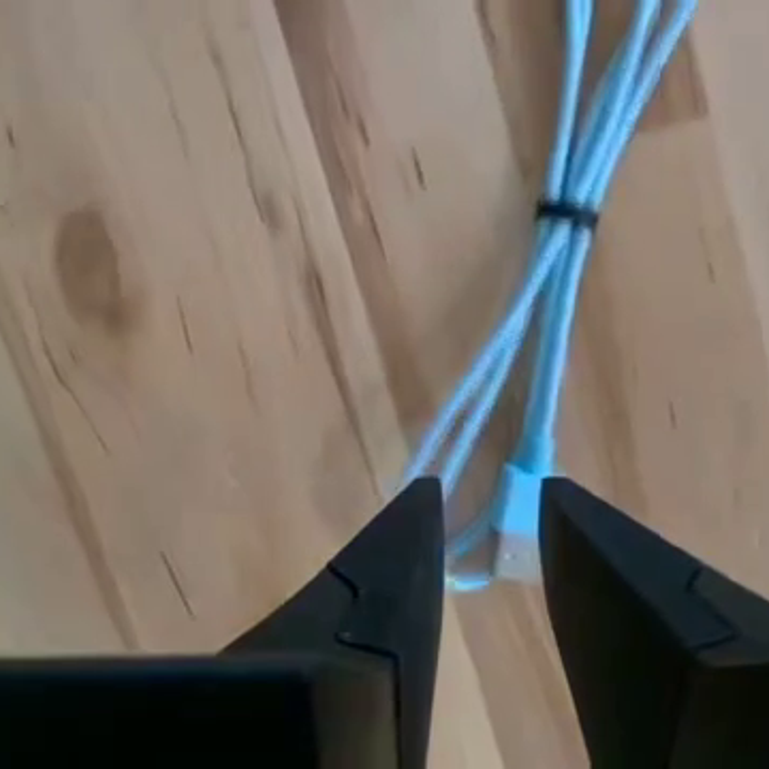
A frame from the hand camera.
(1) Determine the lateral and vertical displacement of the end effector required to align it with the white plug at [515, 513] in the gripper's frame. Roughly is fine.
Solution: 0.01 m to the right, 0.03 m down
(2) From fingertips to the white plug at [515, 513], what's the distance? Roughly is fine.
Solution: 0.06 m
